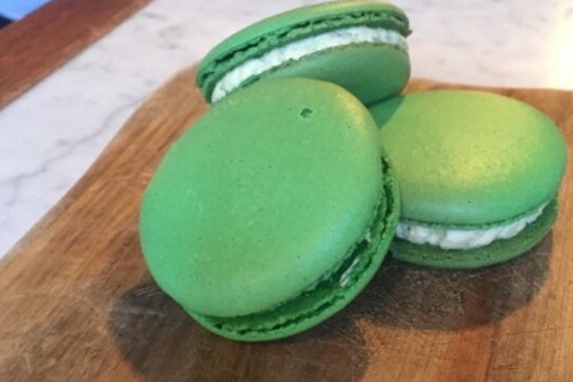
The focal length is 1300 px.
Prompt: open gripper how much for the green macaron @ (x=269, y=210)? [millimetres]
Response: 48

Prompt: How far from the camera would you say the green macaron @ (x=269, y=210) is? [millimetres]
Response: 227

